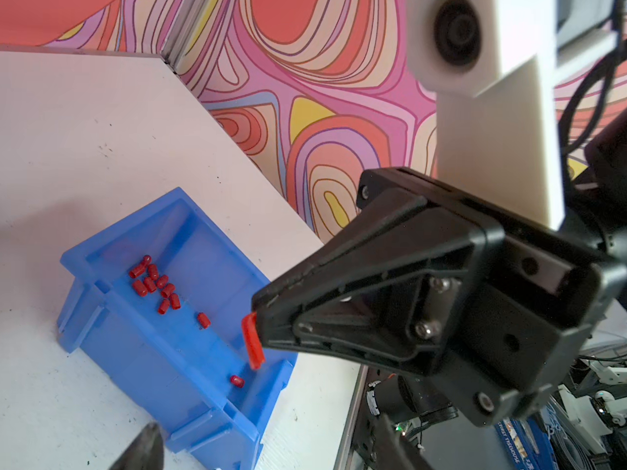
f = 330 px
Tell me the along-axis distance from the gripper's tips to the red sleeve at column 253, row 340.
approx. 4 cm

